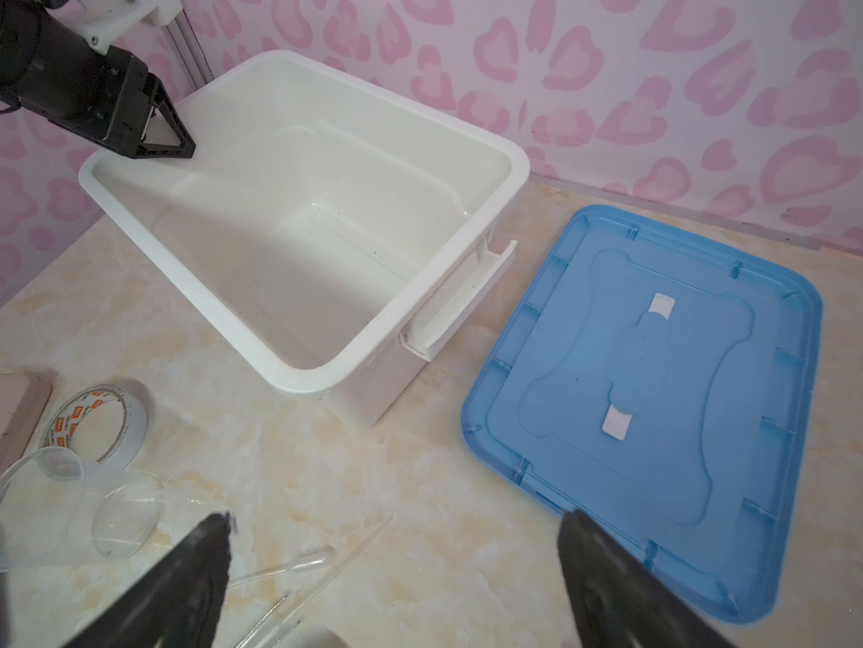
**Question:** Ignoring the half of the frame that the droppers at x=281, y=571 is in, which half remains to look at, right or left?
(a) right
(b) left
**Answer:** (a)

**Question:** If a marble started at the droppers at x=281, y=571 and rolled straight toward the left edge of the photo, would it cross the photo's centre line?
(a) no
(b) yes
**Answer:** (a)

